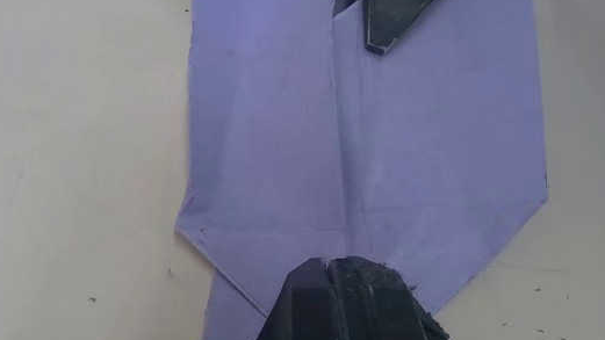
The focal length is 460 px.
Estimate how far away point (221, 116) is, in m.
0.111
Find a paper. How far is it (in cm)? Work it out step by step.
Location: (400, 159)
Edges: (179, 230), (510, 238)
Span in the image = √((510 − 179)² + (238 − 230)²) = 331 px
Actual span ≈ 7.3 cm
Distance = focal length × actual span ÷ span in the image = 460 × 7.3 ÷ 331 = 10.1 cm
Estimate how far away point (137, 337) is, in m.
0.096
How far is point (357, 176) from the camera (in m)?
0.106
